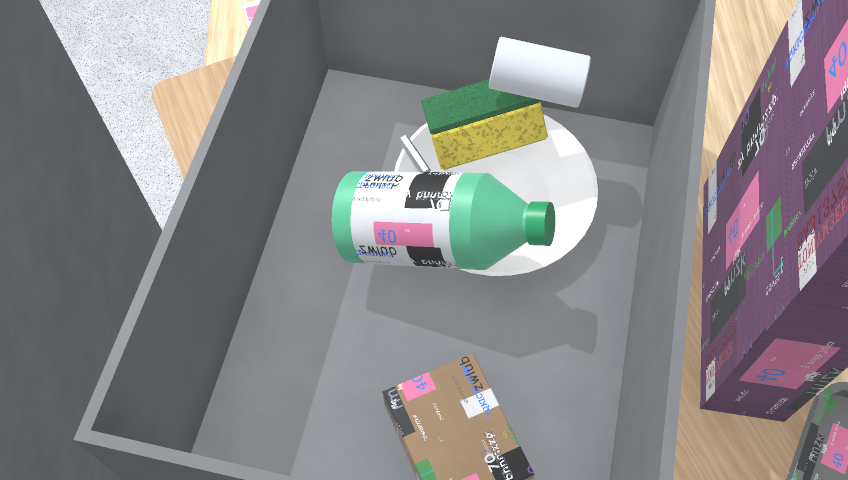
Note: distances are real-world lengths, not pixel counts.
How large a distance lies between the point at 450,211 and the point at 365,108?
0.677ft

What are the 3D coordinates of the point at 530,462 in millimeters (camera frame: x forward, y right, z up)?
(611, 74, -154)

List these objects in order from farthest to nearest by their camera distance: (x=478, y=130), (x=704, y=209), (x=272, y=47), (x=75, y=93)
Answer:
(x=75, y=93) → (x=704, y=209) → (x=478, y=130) → (x=272, y=47)

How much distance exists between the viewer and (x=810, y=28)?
50.6 centimetres

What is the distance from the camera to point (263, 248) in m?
0.691

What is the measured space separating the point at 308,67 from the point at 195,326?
0.250 m

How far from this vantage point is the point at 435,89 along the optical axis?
769 mm

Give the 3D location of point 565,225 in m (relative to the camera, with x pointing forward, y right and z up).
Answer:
(0.686, 0.110, 0.011)

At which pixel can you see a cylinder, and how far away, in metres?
(539, 72), 0.624 metres

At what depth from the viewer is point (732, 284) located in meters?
0.593

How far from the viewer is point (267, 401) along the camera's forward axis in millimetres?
633

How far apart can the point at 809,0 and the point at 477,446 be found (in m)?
0.343

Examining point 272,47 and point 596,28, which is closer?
point 272,47

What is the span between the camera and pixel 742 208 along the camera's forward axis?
0.595m

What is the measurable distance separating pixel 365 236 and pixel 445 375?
0.111 metres

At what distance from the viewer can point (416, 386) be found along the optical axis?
1.989 feet

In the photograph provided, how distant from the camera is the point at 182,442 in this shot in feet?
1.946

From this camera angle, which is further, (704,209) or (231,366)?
(704,209)
